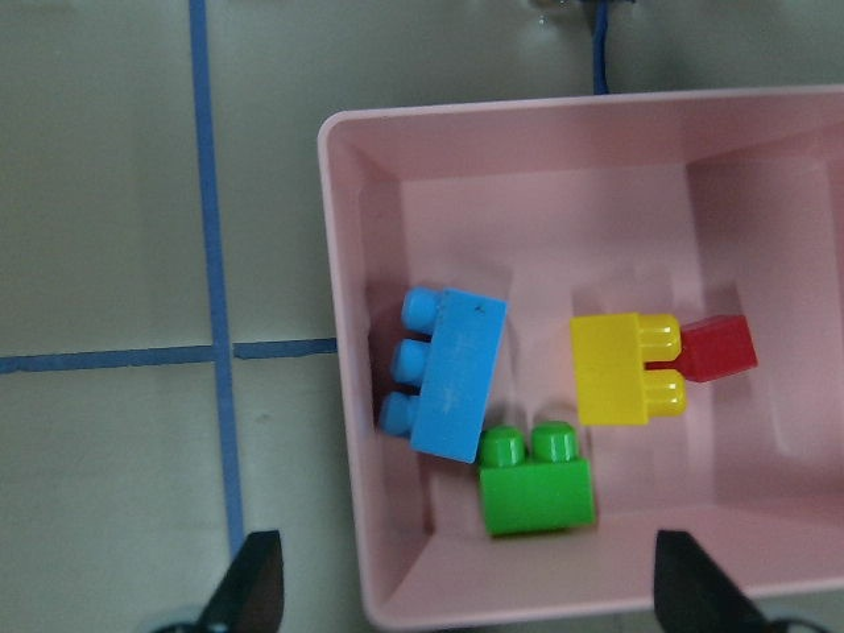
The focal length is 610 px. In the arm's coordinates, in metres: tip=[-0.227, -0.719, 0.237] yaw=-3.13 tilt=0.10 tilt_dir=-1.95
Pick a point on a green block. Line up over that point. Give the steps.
Green block: at (537, 493)
Spot straight below the gripper: (436, 416)
Offset right in the picture ~ 0.058 m
Offset up in the picture ~ -0.047 m
Picture right, in the arm's axes = (cos(yaw), sin(yaw)) = (cos(-3.13), sin(-3.13)) = (-1.000, -0.012)
Picture up, in the arm's axes = (-sin(yaw), cos(yaw)) = (0.012, -1.000)
Move = offset right * picture right + offset up * picture up = 0.058 * (-1.000, -0.012) + (-0.047) * (0.012, -1.000) = (-0.059, 0.046) m
Target = tip + move = (-0.227, -0.719) + (-0.059, 0.046) = (-0.286, -0.673) m
Length of the move = sqrt((-0.059)**2 + 0.046**2) = 0.075 m
Lined up before the move (within 0.02 m)? 0.075 >= 0.02, so no
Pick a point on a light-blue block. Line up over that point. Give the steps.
Light-blue block: at (452, 368)
Spot straight below the gripper: (436, 416)
Offset right in the picture ~ 0.010 m
Offset up in the picture ~ 0.027 m
Picture right, in the arm's axes = (cos(yaw), sin(yaw)) = (cos(-3.13), sin(-3.13)) = (-1.000, -0.012)
Picture up, in the arm's axes = (-sin(yaw), cos(yaw)) = (0.012, -1.000)
Move = offset right * picture right + offset up * picture up = 0.010 * (-1.000, -0.012) + 0.027 * (0.012, -1.000) = (-0.010, -0.027) m
Target = tip + move = (-0.227, -0.719) + (-0.010, -0.027) = (-0.237, -0.746) m
Length of the move = sqrt((-0.010)**2 + (-0.027)**2) = 0.029 m
Lined up before the move (within 0.02 m)? 0.029 >= 0.02, so no
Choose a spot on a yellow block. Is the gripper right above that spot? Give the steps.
Yellow block: at (620, 392)
Spot straight below the gripper: (436, 416)
Offset right in the picture ~ 0.104 m
Offset up in the picture ~ 0.012 m
Picture right, in the arm's axes = (cos(yaw), sin(yaw)) = (cos(-3.13), sin(-3.13)) = (-1.000, -0.012)
Picture up, in the arm's axes = (-sin(yaw), cos(yaw)) = (0.012, -1.000)
Move = offset right * picture right + offset up * picture up = 0.104 * (-1.000, -0.012) + 0.012 * (0.012, -1.000) = (-0.104, -0.013) m
Target = tip + move = (-0.227, -0.719) + (-0.104, -0.013) = (-0.331, -0.732) m
Length of the move = sqrt((-0.104)**2 + (-0.013)**2) = 0.105 m
Lined up (within 0.02 m)? 0.105 >= 0.02, so no
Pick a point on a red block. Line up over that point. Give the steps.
Red block: at (719, 350)
Spot straight below the gripper: (436, 416)
Offset right in the picture ~ 0.163 m
Offset up in the picture ~ 0.035 m
Picture right, in the arm's axes = (cos(yaw), sin(yaw)) = (cos(-3.13), sin(-3.13)) = (-1.000, -0.012)
Picture up, in the arm's axes = (-sin(yaw), cos(yaw)) = (0.012, -1.000)
Move = offset right * picture right + offset up * picture up = 0.163 * (-1.000, -0.012) + 0.035 * (0.012, -1.000) = (-0.163, -0.037) m
Target = tip + move = (-0.227, -0.719) + (-0.163, -0.037) = (-0.390, -0.756) m
Length of the move = sqrt((-0.163)**2 + (-0.037)**2) = 0.167 m
Lined up before the move (within 0.02 m)? 0.167 >= 0.02, so no
